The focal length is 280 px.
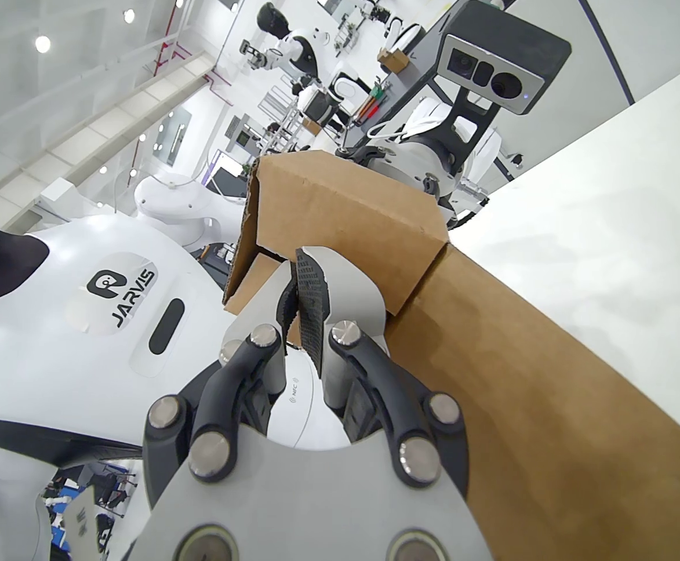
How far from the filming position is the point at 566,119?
76.7 cm

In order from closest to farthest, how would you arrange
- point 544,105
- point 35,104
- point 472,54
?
point 472,54 < point 544,105 < point 35,104

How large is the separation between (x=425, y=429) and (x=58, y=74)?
6.203 m

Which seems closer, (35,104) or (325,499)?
(325,499)

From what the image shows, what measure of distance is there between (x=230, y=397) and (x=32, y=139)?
6101 mm

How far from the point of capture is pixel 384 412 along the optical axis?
2.67 inches

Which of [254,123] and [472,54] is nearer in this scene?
[472,54]

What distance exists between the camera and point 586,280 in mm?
432

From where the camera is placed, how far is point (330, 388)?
9.1cm

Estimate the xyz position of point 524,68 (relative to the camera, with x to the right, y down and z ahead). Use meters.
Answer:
(0.110, -0.125, 0.154)

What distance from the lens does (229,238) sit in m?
0.525

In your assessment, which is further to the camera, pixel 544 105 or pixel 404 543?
pixel 544 105

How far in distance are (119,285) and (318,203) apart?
0.274 metres

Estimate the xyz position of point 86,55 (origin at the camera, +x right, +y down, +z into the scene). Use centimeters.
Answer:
(-401.9, -356.4, 369.0)

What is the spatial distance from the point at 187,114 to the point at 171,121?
14.88 inches

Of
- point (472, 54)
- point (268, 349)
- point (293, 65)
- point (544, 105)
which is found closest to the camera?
point (268, 349)

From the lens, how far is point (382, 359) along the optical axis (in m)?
0.079

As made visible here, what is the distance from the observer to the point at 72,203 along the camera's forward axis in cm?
356.0

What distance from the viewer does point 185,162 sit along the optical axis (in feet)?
19.226

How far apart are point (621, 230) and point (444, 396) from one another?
1.789ft

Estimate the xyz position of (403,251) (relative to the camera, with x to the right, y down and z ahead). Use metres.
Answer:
(0.027, -0.013, 0.121)

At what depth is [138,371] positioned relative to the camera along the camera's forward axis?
0.897 ft

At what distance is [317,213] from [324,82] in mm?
2525
